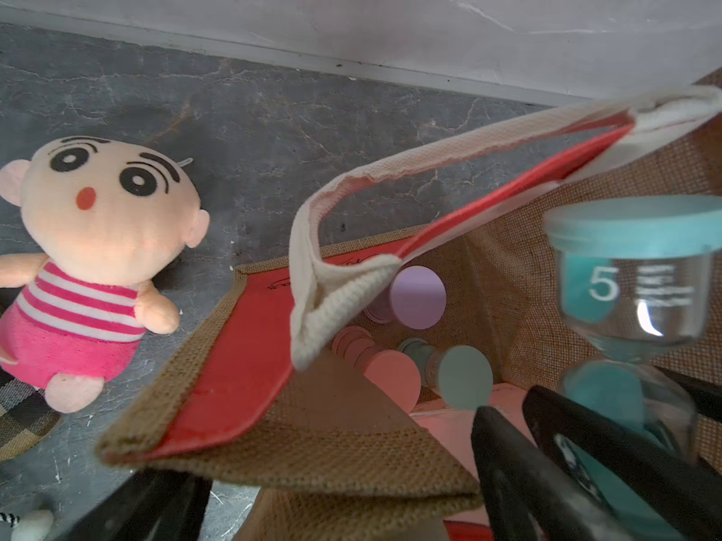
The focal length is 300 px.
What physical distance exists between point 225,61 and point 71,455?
0.373 m

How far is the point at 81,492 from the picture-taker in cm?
24.1

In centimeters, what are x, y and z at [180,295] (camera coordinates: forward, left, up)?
(27.4, 16.9, -2.2)

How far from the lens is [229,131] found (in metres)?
0.302

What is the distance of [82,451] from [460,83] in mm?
529

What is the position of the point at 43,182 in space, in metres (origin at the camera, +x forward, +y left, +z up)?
(0.181, 0.203, 0.053)

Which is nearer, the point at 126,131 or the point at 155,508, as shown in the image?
the point at 155,508

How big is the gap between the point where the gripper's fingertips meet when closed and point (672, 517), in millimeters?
78

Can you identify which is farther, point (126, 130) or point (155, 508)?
point (126, 130)

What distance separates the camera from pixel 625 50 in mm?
378

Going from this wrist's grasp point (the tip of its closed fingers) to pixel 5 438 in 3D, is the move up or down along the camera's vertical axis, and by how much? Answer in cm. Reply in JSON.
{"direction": "down", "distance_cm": 6.7}

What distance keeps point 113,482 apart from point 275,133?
1.086ft

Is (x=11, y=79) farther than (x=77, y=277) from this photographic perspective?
Yes

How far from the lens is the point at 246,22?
11.83 inches

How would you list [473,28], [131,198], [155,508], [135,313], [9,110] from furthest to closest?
[473,28], [9,110], [135,313], [131,198], [155,508]

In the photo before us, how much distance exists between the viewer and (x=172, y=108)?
0.290 meters

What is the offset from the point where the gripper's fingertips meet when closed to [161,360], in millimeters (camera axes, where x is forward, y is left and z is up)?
(170, 176, -29)

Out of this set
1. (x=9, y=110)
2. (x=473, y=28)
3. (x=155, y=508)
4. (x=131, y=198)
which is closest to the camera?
(x=155, y=508)

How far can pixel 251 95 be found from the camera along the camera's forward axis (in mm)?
312

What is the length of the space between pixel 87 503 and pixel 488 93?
573 millimetres

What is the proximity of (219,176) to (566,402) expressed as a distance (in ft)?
1.021

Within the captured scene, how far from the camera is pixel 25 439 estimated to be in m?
0.215

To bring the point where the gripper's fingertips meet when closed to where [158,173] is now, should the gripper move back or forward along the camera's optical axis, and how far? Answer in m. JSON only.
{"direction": "forward", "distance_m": 0.117}

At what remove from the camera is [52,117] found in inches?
10.34

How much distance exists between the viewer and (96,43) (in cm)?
28.0

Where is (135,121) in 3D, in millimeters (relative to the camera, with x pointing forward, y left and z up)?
(279, 221, 137)

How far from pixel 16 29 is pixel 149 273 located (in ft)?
0.915
